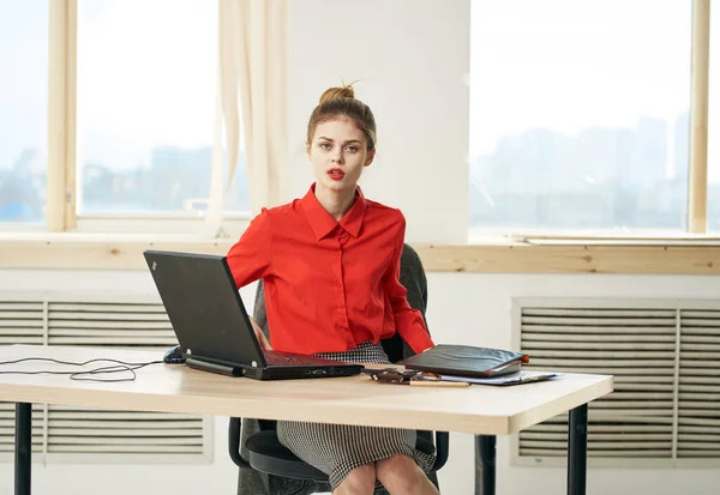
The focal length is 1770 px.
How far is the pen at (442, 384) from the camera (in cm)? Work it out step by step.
Edge pixels: (408, 382), (469, 384)
Actual size across the view ≈ 12.0 cm
Apparent size = √((469 - 408)² + (384 - 382)²) = 61 px
Depth = focal length · actual size / apparent size = 1770 · 12.0 / 61 = 348.2 cm
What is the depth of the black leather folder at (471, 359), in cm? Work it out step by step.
Edge pixels: (403, 359), (518, 370)
Actual size across the view ≈ 23.3 cm
Apparent size = √((518 - 403)² + (370 - 359)²) = 116 px
Depth = focal length · actual size / apparent size = 1770 · 23.3 / 116 = 355.5 cm
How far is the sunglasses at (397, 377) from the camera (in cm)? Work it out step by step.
Edge pixels: (365, 374), (439, 378)
Actual size across the view ≈ 14.7 cm
Apparent size = √((439 - 365)² + (378 - 374)²) = 74 px
Depth = focal length · actual size / apparent size = 1770 · 14.7 / 74 = 351.6 cm
